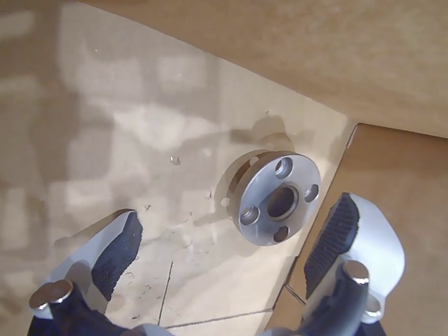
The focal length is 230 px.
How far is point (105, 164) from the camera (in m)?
0.106
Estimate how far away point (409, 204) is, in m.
0.128
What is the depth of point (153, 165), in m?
0.116
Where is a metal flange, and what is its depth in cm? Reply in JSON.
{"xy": [281, 205], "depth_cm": 13.7}
